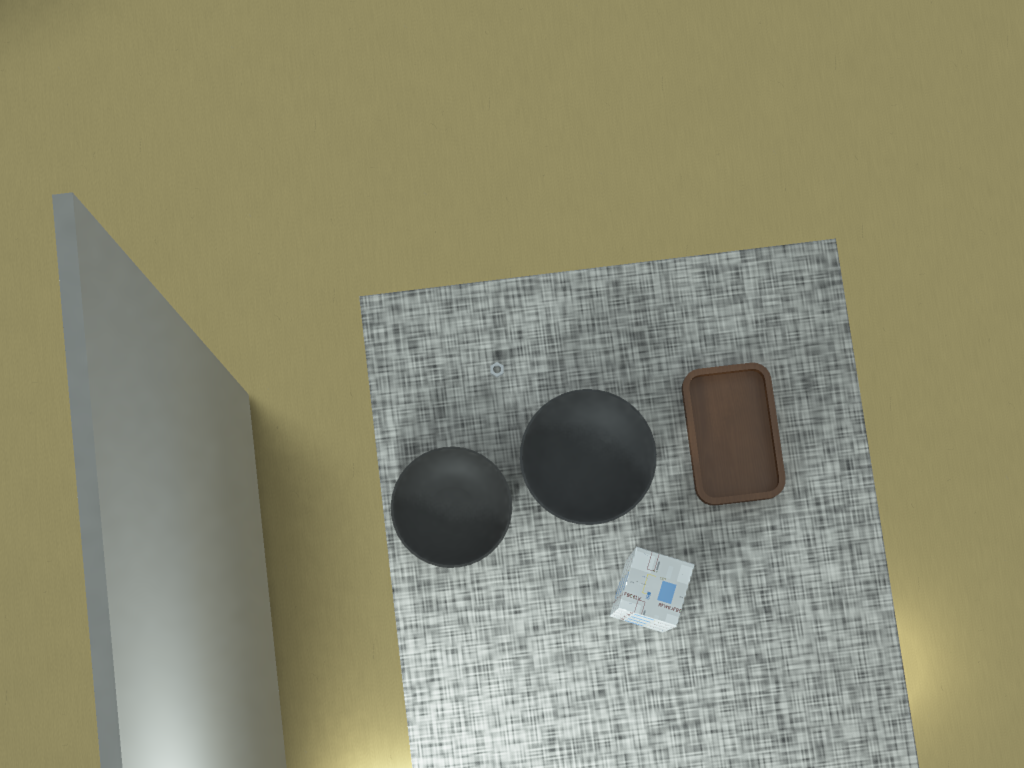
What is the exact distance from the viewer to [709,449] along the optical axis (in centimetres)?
230.7

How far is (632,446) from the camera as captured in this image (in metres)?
2.295

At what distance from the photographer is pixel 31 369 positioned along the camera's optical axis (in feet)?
9.819

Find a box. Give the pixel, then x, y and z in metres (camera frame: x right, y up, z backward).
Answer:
(652, 590), at (0.158, -0.232, -2.081)

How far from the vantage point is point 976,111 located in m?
3.064

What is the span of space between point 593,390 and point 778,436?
239mm

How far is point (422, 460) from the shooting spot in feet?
7.464

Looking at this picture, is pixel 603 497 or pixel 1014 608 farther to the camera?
pixel 1014 608

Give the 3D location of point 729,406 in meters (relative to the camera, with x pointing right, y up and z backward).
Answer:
(0.272, -0.028, -2.316)

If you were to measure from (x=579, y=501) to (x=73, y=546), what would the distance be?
1.026 meters

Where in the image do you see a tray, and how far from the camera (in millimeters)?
[733,434], 2310 millimeters

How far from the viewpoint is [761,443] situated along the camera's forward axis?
2308 millimetres

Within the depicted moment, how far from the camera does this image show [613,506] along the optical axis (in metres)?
2.276

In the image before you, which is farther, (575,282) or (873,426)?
(873,426)

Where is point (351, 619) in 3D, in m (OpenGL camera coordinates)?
(-0.254, -0.372, -2.925)

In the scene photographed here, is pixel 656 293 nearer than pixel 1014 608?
Yes

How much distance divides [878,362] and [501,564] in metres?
0.966

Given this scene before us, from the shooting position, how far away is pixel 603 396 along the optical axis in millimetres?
2277

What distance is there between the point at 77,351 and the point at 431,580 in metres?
0.663
